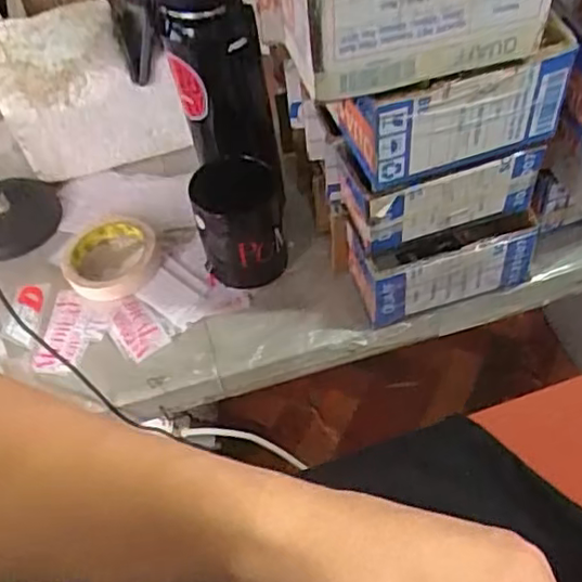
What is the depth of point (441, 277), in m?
0.580
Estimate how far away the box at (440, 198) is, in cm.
55.6
